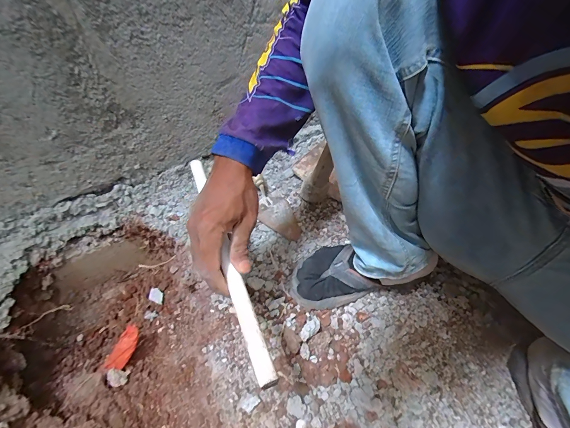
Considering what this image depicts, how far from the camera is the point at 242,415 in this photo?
39.0cm

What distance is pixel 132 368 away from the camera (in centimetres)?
53.3

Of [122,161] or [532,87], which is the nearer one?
[532,87]

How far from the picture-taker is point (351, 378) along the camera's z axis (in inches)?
16.35

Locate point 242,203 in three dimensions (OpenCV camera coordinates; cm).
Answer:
(-4.9, -1.3, 33.5)

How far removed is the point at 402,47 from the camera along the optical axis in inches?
8.52

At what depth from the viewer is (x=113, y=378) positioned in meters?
0.51

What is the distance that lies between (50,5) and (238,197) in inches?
14.05

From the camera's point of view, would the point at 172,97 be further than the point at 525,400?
Yes

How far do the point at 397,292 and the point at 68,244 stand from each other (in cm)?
64.2

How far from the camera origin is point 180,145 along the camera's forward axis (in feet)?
2.06

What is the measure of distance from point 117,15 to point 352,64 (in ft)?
1.31

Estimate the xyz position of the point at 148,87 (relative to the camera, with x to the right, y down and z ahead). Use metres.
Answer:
(-0.244, -0.227, 0.518)

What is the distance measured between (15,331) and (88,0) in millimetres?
526

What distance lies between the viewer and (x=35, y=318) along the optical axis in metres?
0.52

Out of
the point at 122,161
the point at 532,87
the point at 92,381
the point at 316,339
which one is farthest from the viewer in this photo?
the point at 122,161

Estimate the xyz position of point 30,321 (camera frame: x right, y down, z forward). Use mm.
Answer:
(-445, 188, 507)

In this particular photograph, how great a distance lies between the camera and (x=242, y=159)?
1.124 ft

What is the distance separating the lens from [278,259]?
0.57 metres

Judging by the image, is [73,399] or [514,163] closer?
[514,163]

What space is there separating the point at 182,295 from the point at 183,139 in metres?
0.35

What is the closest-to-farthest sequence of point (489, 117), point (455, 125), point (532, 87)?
point (532, 87) → point (489, 117) → point (455, 125)

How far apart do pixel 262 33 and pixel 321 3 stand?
15.98 inches
